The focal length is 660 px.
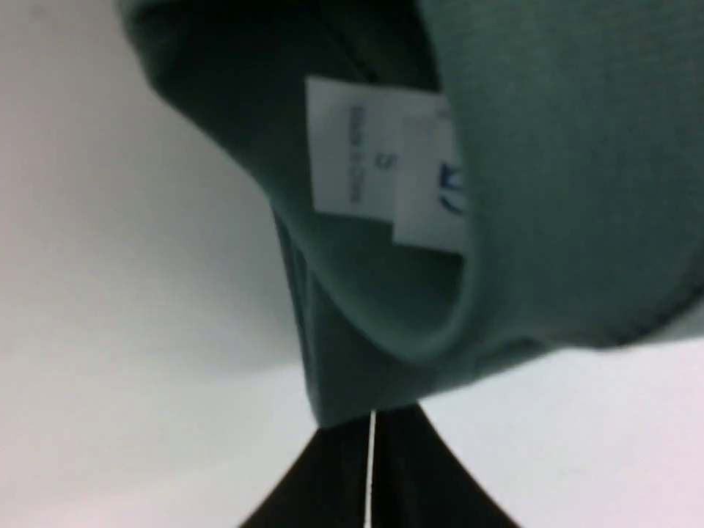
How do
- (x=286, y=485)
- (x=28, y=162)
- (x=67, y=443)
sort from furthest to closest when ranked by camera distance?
(x=67, y=443), (x=28, y=162), (x=286, y=485)

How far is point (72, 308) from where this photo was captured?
12.2cm

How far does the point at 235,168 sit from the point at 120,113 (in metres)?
0.020

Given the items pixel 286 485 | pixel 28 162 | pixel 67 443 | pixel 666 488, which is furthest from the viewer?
pixel 666 488

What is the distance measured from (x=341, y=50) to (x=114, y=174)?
4.5 centimetres

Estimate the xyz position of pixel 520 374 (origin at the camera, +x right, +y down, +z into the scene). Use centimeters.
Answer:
(3.6, 2.3, 14.0)

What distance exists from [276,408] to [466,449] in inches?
1.72

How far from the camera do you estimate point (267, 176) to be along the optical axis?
0.335 ft

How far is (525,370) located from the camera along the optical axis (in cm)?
14.0

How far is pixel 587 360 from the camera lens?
140mm

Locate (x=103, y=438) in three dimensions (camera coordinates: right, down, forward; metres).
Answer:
(-0.050, 0.035, 0.135)

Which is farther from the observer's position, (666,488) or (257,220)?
(666,488)

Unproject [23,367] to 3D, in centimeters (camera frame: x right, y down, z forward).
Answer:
(-6.2, 2.0, 12.6)

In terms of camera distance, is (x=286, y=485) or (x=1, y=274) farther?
(x=1, y=274)

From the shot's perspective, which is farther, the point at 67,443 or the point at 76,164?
the point at 67,443

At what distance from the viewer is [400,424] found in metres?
0.099

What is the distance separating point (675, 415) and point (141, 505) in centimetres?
12.0

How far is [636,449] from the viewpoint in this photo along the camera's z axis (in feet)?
0.501

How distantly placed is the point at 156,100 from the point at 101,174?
1.6 cm

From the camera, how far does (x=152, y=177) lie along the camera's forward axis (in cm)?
11.4

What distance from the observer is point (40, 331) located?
0.124m

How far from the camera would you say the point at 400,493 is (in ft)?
0.265
